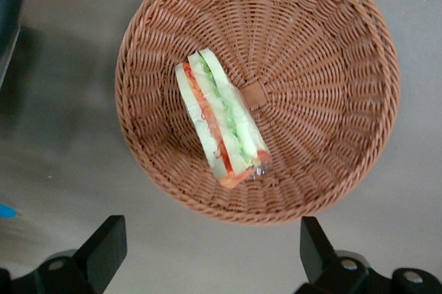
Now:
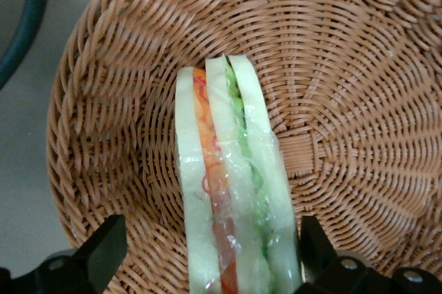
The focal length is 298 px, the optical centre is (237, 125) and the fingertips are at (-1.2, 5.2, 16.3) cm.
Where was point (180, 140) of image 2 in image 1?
[184, 103]
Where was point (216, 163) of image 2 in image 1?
[206, 106]
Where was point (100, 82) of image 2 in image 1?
[136, 85]
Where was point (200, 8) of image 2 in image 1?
[176, 29]
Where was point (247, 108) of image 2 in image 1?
[214, 75]
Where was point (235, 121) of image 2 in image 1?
[209, 83]
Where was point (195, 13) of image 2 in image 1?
[174, 32]
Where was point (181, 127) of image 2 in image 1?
[183, 96]
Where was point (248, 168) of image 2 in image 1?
[220, 102]
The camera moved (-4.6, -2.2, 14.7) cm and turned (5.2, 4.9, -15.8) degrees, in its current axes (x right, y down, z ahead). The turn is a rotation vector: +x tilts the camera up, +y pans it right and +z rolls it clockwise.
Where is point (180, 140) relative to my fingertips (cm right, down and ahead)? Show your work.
In image 1: (184, 103)
Lens distortion: small
Without the rotation = (184, 103) rotated by (-5.2, -4.9, 15.8) degrees = (162, 112)
Shift in y = 112 − 140 = -28 px
Pixels from centre = 112 − 125 = -13 px
Depth = (focal length × move down − pixels from centre × move ahead) / shift = (298 × (-2.2) − (-13) × 14.7) / (-28) = (-655.6 − (-191.1)) / (-28) = -464.5 / (-28) = 16.6 cm
Right of the camera = (x − centre x) × depth / focal length = (180 − 237) × 16.6 / 298 = -3.2 cm
Down from the camera = (y − centre y) × depth / focal length = (140 − 125) × 16.6 / 298 = 0.8 cm
Offset = (right, down, depth) − fingertips = (-3.2, 0.8, 16.6) − (-1.2, 5.2, 16.3) = (-2.0, -4.4, 0.3) cm
If I closed now, would that point be between the fingertips? no
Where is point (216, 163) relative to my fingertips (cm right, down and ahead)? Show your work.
In image 1: (206, 106)
Lens distortion: small
Without the rotation = (206, 106) rotated by (-5.2, -4.9, 15.8) degrees = (183, 121)
Shift in y = 121 − 163 = -42 px
Pixels from centre = 121 − 125 = -4 px
Depth = (focal length × move down − pixels from centre × move ahead) / shift = (298 × (-2.2) − (-4) × 14.7) / (-42) = (-655.6 − (-58.8)) / (-42) = -596.8 / (-42) = 14.2 cm
Right of the camera = (x − centre x) × depth / focal length = (216 − 237) × 14.2 / 298 = -1.0 cm
Down from the camera = (y − centre y) × depth / focal length = (163 − 125) × 14.2 / 298 = 1.8 cm
Offset = (right, down, depth) − fingertips = (-1.0, 1.8, 14.2) − (-1.2, 5.2, 16.3) = (0.2, -3.4, -2.1) cm
If I closed now, would that point be between the fingertips? no
